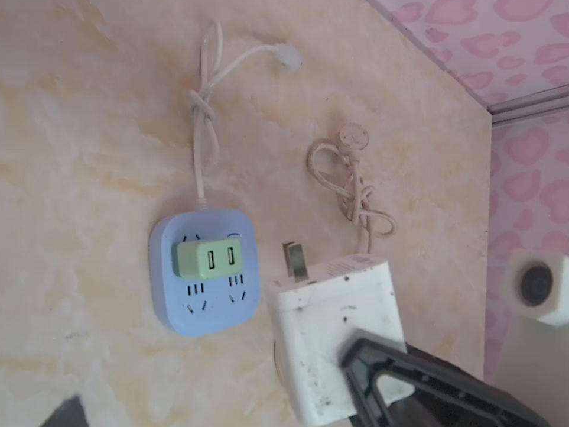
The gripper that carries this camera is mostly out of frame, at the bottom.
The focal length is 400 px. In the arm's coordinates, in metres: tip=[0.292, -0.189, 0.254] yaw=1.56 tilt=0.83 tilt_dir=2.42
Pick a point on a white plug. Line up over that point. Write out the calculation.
White plug: at (322, 327)
Spot straight below the gripper: (33, 308)
Gap right in the picture ≈ 0.074 m
Gap up in the picture ≈ 0.008 m, ignoring height (the point only appears below the landing spot because of the viewpoint)
Picture right, in the arm's axes = (cos(yaw), sin(yaw)) = (cos(1.56), sin(1.56)) = (0.011, 1.000)
Picture up, in the arm's axes = (-sin(yaw), cos(yaw)) = (-1.000, 0.011)
Move = gap right × picture right + gap up × picture up = 0.074 × (0.011, 1.000) + 0.008 × (-1.000, 0.011) = (-0.007, 0.074) m
Target = tip + move = (0.292, -0.189) + (-0.007, 0.074) = (0.285, -0.115) m
Distance to move = √((-0.007)² + 0.074²) = 0.074 m
Lined up already (within 0.02 m)? 0.074 ≥ 0.02, so no
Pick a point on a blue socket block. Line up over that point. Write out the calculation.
Blue socket block: at (206, 317)
Spot straight below the gripper: (33, 308)
Gap right in the picture ≈ 0.129 m
Gap up in the picture ≈ -0.015 m
Picture right, in the arm's axes = (cos(yaw), sin(yaw)) = (cos(1.56), sin(1.56)) = (0.011, 1.000)
Picture up, in the arm's axes = (-sin(yaw), cos(yaw)) = (-1.000, 0.011)
Move = gap right × picture right + gap up × picture up = 0.129 × (0.011, 1.000) + (-0.015) × (-1.000, 0.011) = (0.016, 0.129) m
Target = tip + move = (0.292, -0.189) + (0.016, 0.129) = (0.308, -0.060) m
Distance to move = √(0.016² + 0.129²) = 0.130 m
Lined up already (within 0.02 m)? 0.130 ≥ 0.02, so no
